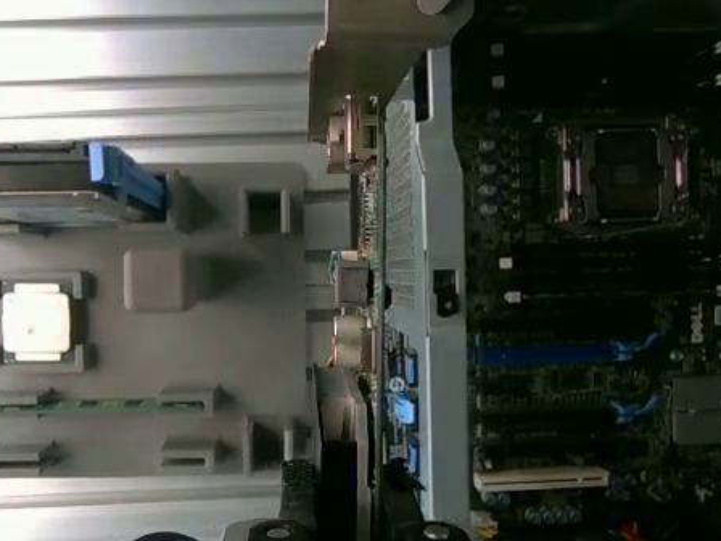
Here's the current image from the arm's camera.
For the quickest grab of the CPU socket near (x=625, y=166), should the gripper parked at the right or left edge of the picture be used?
=> Right
If arms enter from the left and right edges of the photo and the nearer arm always does the grasp, should the right arm take the CPU socket?
=> Yes
